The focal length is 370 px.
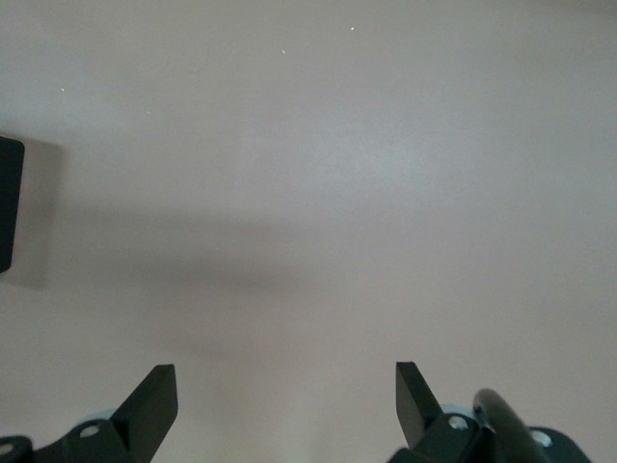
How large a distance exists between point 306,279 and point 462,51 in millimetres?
450

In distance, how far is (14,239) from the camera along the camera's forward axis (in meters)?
0.636

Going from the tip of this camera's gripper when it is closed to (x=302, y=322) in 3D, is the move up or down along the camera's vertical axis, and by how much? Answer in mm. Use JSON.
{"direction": "down", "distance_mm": 97}

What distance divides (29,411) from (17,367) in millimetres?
88

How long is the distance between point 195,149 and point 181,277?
0.219 m

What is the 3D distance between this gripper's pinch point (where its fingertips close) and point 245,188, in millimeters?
490

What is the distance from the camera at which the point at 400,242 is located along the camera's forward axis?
63.5 cm

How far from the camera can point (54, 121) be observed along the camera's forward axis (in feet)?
2.002

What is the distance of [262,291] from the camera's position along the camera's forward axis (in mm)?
648

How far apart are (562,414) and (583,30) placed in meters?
0.659

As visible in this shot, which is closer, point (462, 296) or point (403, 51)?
point (403, 51)

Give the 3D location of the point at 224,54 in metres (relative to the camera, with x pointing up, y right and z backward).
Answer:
(0.287, -0.139, -0.596)

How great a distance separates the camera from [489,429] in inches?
4.33

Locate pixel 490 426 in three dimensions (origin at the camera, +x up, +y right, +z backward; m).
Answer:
(-0.060, 0.056, -0.115)

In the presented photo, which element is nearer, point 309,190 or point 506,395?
point 309,190

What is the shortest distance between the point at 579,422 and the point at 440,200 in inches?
19.29

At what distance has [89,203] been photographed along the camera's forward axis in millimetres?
629

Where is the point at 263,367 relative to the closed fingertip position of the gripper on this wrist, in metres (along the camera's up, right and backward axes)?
(-0.182, -0.074, -0.503)

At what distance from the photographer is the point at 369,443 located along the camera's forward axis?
2.251 feet

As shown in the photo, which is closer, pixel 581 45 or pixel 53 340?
pixel 581 45

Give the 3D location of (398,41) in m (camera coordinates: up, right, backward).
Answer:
(0.305, 0.140, -0.591)

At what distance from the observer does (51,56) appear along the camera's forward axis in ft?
1.958

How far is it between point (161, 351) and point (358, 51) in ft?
2.009

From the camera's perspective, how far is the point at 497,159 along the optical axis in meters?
0.616

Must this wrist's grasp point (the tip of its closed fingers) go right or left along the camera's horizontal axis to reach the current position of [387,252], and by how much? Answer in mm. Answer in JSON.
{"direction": "right", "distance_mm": 141}
